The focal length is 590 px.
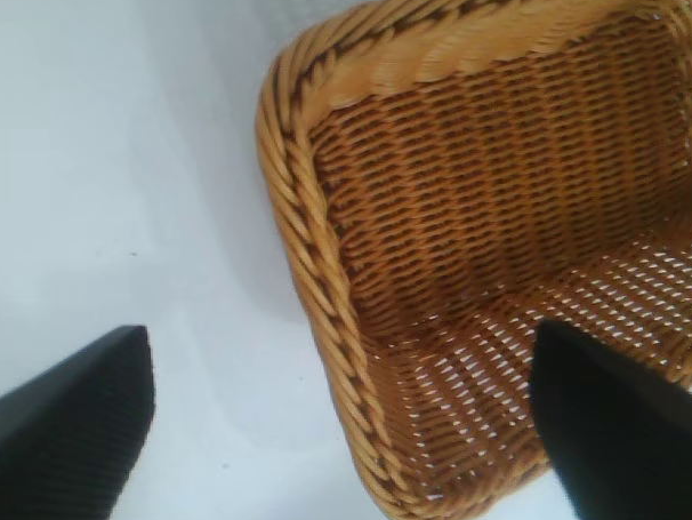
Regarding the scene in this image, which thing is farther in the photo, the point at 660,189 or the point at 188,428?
the point at 660,189

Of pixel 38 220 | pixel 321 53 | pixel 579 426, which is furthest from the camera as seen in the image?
pixel 38 220

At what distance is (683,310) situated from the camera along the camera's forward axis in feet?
0.91

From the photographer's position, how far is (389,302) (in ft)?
0.92

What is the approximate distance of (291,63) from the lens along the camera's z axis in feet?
0.57

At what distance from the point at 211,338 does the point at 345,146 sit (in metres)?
0.11

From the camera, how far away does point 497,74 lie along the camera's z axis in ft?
0.89

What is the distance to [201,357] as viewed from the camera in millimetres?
274

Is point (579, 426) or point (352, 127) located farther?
point (352, 127)

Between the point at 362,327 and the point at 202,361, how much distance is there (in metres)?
0.08

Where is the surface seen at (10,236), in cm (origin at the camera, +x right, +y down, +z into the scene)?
(-13.3, -1.0, 23.6)

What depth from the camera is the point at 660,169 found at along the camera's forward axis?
317 mm

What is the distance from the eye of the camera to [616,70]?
0.954 ft

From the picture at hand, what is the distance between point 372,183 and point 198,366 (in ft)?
0.38

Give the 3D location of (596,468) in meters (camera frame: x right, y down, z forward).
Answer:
(0.041, 0.034, 0.099)

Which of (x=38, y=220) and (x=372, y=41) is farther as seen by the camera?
(x=38, y=220)

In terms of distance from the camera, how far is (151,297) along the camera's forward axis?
10.27 inches

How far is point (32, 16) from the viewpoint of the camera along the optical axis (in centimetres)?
22.5

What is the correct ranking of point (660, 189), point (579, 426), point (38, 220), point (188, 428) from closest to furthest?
point (579, 426)
point (38, 220)
point (188, 428)
point (660, 189)

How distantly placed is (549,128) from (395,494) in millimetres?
187

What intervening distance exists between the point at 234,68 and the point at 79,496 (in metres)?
0.20

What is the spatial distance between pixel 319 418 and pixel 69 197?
0.16m

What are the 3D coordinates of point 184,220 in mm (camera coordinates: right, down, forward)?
(-71, -18, 260)
